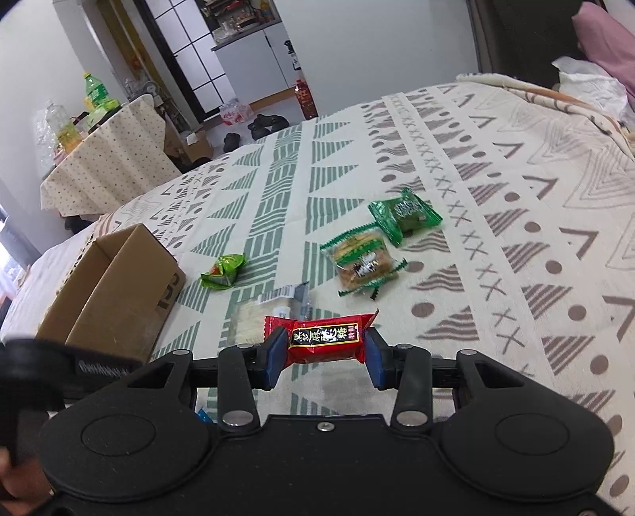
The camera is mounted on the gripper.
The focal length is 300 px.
* **the bright green packet at pixel (224,270) or the green-edged wrapper at pixel (363,260) nearer camera:** The green-edged wrapper
* **deeper object, the dark green packet at pixel (404,216) vs the red snack packet at pixel (324,337):** The dark green packet
* **distant one of the side table at pixel (106,158), the bedspread at pixel (516,198):** The side table
